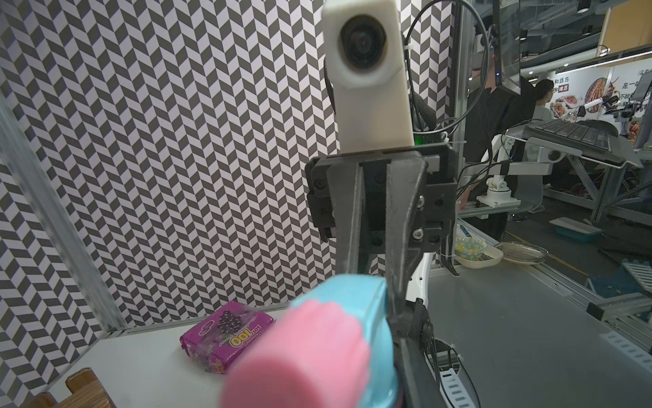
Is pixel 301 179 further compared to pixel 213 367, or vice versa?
pixel 301 179

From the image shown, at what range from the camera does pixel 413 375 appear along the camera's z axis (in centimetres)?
6.4

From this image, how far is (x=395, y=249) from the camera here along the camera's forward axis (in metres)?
0.102

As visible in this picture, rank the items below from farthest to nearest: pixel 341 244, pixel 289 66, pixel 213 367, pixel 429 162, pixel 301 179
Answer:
pixel 301 179 → pixel 289 66 → pixel 213 367 → pixel 429 162 → pixel 341 244

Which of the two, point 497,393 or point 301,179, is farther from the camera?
point 301,179

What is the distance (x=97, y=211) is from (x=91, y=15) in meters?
0.400

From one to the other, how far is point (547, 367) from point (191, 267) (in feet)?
2.857

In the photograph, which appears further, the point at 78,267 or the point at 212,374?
the point at 78,267

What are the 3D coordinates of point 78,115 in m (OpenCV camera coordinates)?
(-0.590, -0.212, 0.508)

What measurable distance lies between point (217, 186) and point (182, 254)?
22.0 cm

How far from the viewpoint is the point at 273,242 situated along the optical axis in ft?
2.238

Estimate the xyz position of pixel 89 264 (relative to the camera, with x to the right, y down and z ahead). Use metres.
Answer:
(-0.675, 0.116, 0.603)

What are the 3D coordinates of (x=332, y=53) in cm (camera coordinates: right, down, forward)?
(-0.5, -7.6, 11.3)

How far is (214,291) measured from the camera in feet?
2.291

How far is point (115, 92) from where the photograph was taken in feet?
1.675

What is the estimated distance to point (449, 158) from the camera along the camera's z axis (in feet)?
0.493

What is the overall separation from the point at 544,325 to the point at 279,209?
688 mm

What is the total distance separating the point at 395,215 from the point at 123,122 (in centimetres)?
70.8

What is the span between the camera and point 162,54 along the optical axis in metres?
0.504

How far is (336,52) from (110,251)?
0.817 meters

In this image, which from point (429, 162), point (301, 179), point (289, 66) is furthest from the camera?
point (301, 179)

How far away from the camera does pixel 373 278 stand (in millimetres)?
88

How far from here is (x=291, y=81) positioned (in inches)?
21.51
